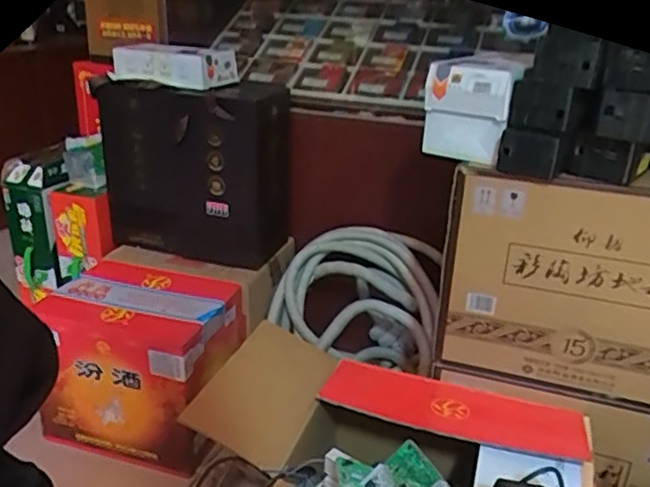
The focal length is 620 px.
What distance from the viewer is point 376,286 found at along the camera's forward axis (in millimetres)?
1287

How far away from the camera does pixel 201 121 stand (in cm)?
112.5

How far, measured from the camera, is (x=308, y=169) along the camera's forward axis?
125.1 cm

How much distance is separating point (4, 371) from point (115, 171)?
1.024 meters

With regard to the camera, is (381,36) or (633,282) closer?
(633,282)

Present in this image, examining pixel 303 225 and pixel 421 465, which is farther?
pixel 303 225

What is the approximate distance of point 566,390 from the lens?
903 mm

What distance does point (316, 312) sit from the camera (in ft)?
4.283

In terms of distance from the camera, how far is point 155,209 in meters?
1.252

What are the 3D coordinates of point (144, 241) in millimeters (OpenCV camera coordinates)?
(-381, -4, 1299)

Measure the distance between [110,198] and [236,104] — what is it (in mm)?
354

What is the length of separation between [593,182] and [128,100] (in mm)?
849

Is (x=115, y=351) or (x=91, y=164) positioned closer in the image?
(x=115, y=351)

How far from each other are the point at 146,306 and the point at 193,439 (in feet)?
0.831

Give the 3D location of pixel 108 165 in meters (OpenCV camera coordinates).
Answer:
(-0.444, -0.160, 1.264)

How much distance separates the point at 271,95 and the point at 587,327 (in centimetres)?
71.6

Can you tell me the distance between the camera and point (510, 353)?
2.964 ft

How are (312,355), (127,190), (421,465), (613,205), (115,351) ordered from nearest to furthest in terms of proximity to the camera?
(421,465), (613,205), (312,355), (115,351), (127,190)

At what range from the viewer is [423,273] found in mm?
1259

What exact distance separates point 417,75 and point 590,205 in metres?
0.544

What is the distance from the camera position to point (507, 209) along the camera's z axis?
31.57 inches

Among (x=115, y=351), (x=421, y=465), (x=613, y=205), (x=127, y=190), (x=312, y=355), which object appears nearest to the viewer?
(x=421, y=465)

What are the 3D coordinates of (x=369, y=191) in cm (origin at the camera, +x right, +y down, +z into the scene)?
(8.7, -10.2, 121.1)
